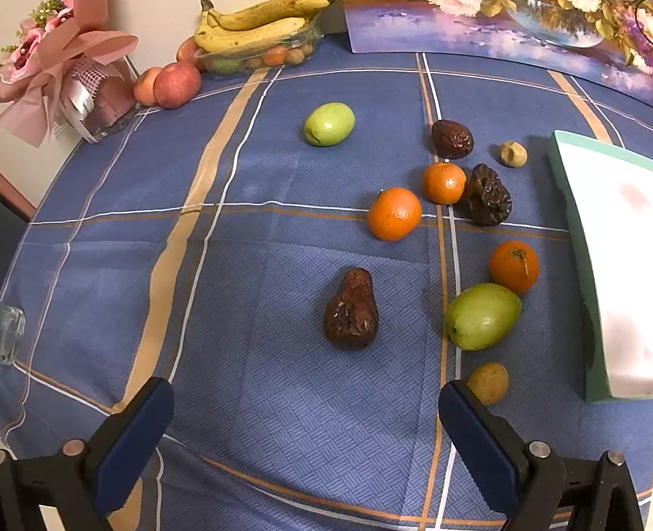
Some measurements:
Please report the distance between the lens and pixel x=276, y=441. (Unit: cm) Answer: Approximately 17.6 cm.
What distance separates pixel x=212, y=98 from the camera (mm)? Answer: Looks like 389 mm.
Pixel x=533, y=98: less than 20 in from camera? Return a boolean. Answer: true
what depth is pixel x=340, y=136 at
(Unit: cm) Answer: Approximately 27.5 cm.
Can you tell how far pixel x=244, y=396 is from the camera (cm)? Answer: That's 19.4 cm.
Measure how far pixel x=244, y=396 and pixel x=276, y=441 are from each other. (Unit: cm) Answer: roughly 3.8 cm
